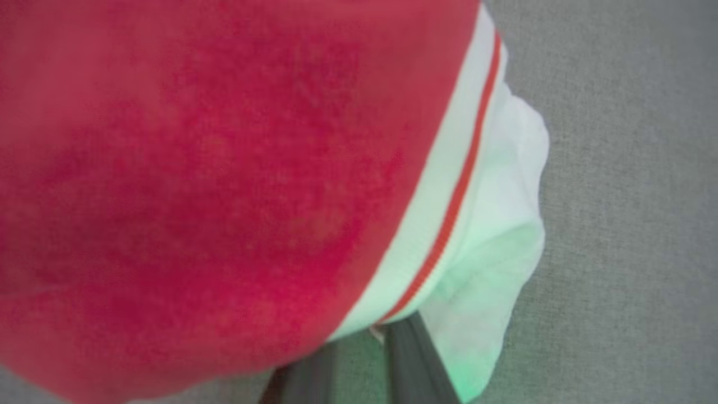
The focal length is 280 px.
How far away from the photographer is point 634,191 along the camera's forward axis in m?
0.14

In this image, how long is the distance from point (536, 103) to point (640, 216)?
8.1 cm

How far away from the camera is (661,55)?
164mm

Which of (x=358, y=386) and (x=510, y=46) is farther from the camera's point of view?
(x=510, y=46)

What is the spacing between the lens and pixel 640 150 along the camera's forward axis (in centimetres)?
14.4

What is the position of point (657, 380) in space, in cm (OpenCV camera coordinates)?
(14.8, 8.7, 12.6)

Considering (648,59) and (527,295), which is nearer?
(527,295)

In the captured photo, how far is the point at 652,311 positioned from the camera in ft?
0.43

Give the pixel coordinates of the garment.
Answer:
[224,168]

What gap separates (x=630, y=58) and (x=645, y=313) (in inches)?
5.64

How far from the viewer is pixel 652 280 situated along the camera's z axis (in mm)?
133

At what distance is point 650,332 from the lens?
0.422 ft

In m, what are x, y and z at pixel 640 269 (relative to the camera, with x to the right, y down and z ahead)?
(0.141, 0.033, 0.132)

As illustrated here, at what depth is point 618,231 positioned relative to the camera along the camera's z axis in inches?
5.20

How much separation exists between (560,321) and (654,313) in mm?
61

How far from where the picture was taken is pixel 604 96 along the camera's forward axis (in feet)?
0.47

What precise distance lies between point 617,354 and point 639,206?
7.4 cm

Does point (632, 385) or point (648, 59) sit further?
point (648, 59)
